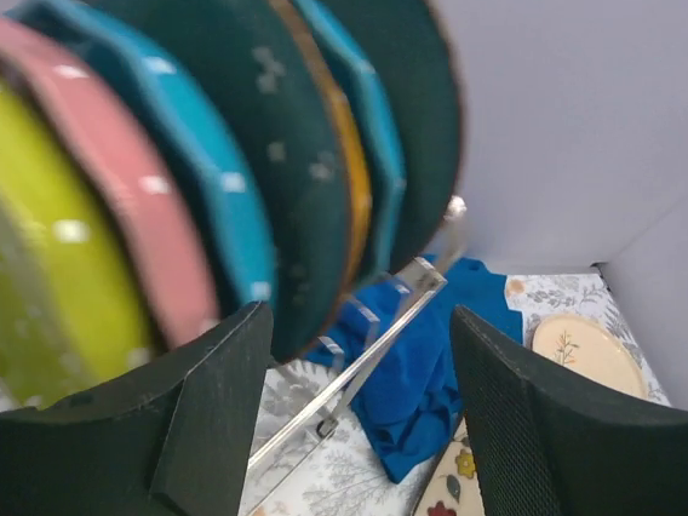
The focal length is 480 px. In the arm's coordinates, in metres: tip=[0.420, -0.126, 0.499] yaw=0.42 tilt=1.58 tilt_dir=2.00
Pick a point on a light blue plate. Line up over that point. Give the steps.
Light blue plate: at (189, 132)
Spot straight below the gripper: (286, 434)
Gap right in the picture ≈ -0.064 m
Gap up in the picture ≈ 0.051 m
Picture right, in the arm's axes = (cos(yaw), sin(yaw)) = (cos(0.42), sin(0.42)) = (0.913, 0.408)
Picture up, in the arm's axes = (-sin(yaw), cos(yaw)) = (-0.408, 0.913)
Move = gap right × picture right + gap up × picture up = -0.064 × (0.913, 0.408) + 0.051 × (-0.408, 0.913) = (-0.079, 0.020) m
Goal = tip + move = (0.420, -0.126) + (-0.079, 0.020) = (0.341, -0.106) m
Length of the move = √((-0.079)² + 0.020²) = 0.081 m
Lined up before moving (within 0.02 m)? 0.081 ≥ 0.02, so no
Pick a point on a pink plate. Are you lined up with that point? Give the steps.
Pink plate: at (102, 136)
Spot straight below the gripper: (286, 434)
Gap right in the picture ≈ -0.086 m
Gap up in the picture ≈ 0.037 m
Picture right, in the arm's axes = (cos(yaw), sin(yaw)) = (cos(0.42), sin(0.42)) = (0.913, 0.408)
Picture up, in the arm's axes = (-sin(yaw), cos(yaw)) = (-0.408, 0.913)
Move = gap right × picture right + gap up × picture up = -0.086 × (0.913, 0.408) + 0.037 × (-0.408, 0.913) = (-0.094, -0.001) m
Goal = tip + move = (0.420, -0.126) + (-0.094, -0.001) = (0.326, -0.127) m
Length of the move = √((-0.094)² + (-0.001)²) = 0.094 m
Lined up (within 0.02 m)? 0.094 ≥ 0.02, so no
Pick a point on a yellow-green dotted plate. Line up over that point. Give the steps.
Yellow-green dotted plate: at (64, 320)
Spot straight below the gripper: (286, 434)
Gap right in the picture ≈ -0.081 m
Gap up in the picture ≈ -0.012 m, after correcting for the viewing angle (in raw pixels, the point is above the landing spot)
Picture right, in the arm's axes = (cos(yaw), sin(yaw)) = (cos(0.42), sin(0.42)) = (0.913, 0.408)
Picture up, in the arm's axes = (-sin(yaw), cos(yaw)) = (-0.408, 0.913)
Move = gap right × picture right + gap up × picture up = -0.081 × (0.913, 0.408) + (-0.012) × (-0.408, 0.913) = (-0.069, -0.044) m
Goal = tip + move = (0.420, -0.126) + (-0.069, -0.044) = (0.351, -0.170) m
Length of the move = √((-0.069)² + (-0.044)²) = 0.082 m
Lined up before moving (within 0.02 m)? 0.082 ≥ 0.02, so no
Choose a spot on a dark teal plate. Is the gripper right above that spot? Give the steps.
Dark teal plate: at (199, 9)
Spot straight below the gripper: (286, 434)
Gap right in the picture ≈ -0.076 m
Gap up in the picture ≈ 0.121 m
Picture right, in the arm's axes = (cos(yaw), sin(yaw)) = (cos(0.42), sin(0.42)) = (0.913, 0.408)
Picture up, in the arm's axes = (-sin(yaw), cos(yaw)) = (-0.408, 0.913)
Move = gap right × picture right + gap up × picture up = -0.076 × (0.913, 0.408) + 0.121 × (-0.408, 0.913) = (-0.119, 0.079) m
Goal = tip + move = (0.420, -0.126) + (-0.119, 0.079) = (0.301, -0.047) m
Length of the move = √((-0.119)² + 0.079²) = 0.143 m
Lined up (within 0.02 m)? 0.143 ≥ 0.02, so no
